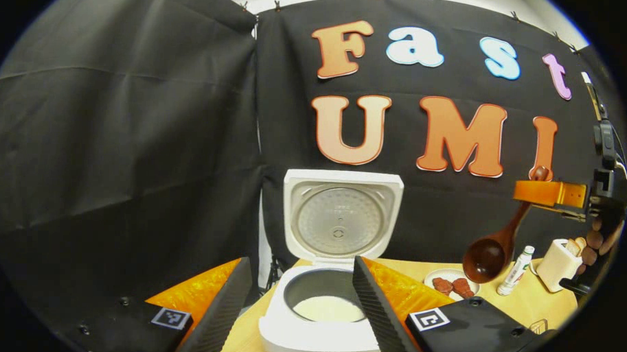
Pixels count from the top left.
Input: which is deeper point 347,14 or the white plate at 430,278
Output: point 347,14
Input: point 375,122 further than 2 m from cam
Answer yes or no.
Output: no
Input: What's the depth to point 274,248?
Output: 1.176 m
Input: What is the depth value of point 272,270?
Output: 1.224 m
